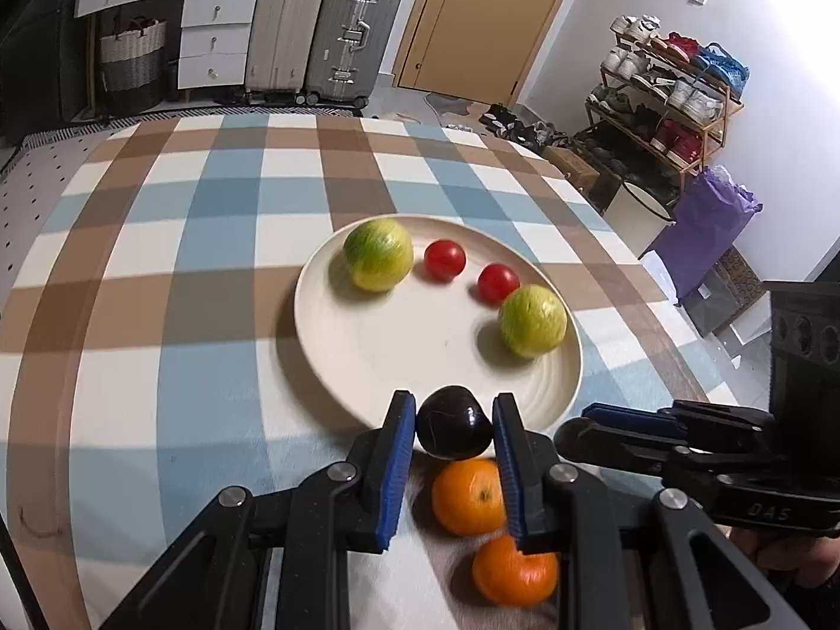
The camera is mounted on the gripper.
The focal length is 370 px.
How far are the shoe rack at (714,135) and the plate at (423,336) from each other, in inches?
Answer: 63.9 inches
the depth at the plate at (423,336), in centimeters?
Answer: 24.4 centimeters
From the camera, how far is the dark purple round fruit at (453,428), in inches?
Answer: 4.7 inches
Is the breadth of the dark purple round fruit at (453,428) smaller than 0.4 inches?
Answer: No
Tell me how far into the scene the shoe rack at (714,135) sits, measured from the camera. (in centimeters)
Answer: 113.9 centimeters
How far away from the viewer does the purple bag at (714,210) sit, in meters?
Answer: 1.072 meters
